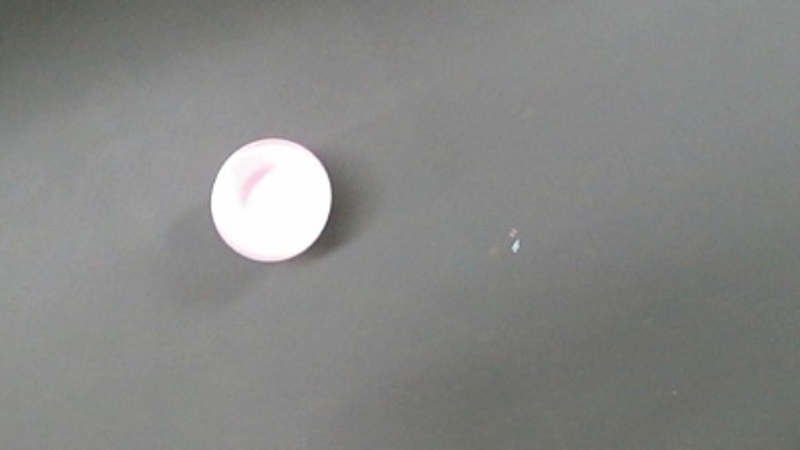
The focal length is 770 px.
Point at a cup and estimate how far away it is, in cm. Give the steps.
Location: (269, 200)
Endpoints: (270, 139), (270, 261)
Apparent size = 261 - 139 = 122 px
Physical size: about 8.3 cm
Depth = focal length * physical size / apparent size = 770 * 8.3 / 122 = 52.4 cm
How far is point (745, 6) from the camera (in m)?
0.628
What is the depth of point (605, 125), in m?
0.617
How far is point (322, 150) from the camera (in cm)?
58.9
